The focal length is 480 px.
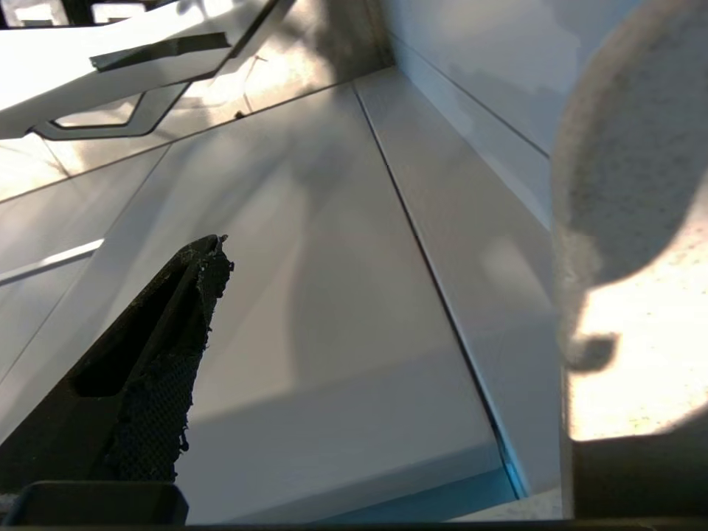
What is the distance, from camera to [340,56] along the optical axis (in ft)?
2.604

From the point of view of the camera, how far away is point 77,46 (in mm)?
497

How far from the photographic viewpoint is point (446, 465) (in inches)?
8.57

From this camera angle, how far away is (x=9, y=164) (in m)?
0.821

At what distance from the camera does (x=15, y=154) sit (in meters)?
0.805
